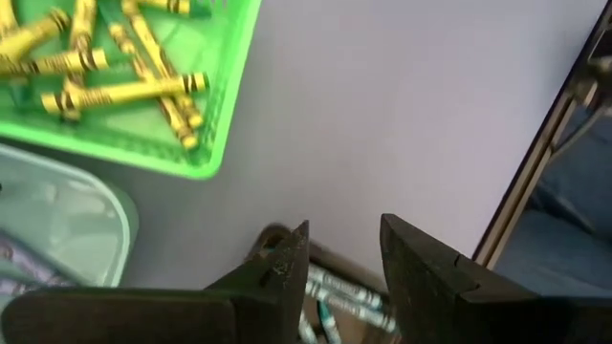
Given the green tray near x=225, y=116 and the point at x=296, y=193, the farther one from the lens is the point at x=296, y=193.
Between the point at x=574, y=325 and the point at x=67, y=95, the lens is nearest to the point at x=574, y=325.
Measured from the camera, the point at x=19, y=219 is 0.164 metres away.
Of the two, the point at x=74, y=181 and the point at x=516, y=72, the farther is the point at x=516, y=72.
